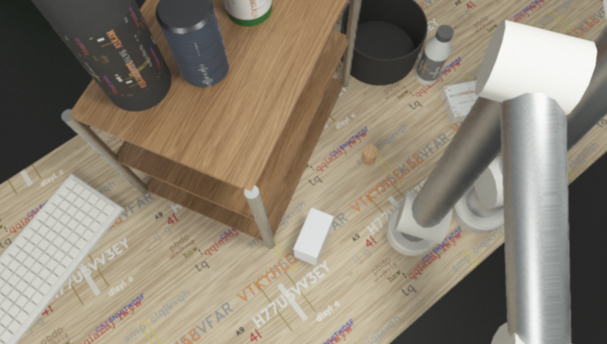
Q1. How much distance lies between the pot @ <386, 38> and point <373, 102>, point to point in cm? Roughly is fine.
A1. It's about 16 cm.

Q2. Report the depth value at the box @ <313, 236>. [cm] Roughly is fine.
A2. 79 cm, roughly.

Q3. The can @ <193, 38> or the cylinder @ <369, 155>, farther from camera?
A3. The more distant is the cylinder.

Q4. How far from point <66, 204> is the cylinder @ <369, 155> in cm? Roughly is fine.
A4. roughly 58 cm

Q5. What's the camera depth reading for the pot @ <386, 38> in cm? Roughly is fine.
A5. Looks like 102 cm.

Q6. Depth of point <373, 102> from the viewer in cm? Roughly is fine.
A6. Close to 97 cm.

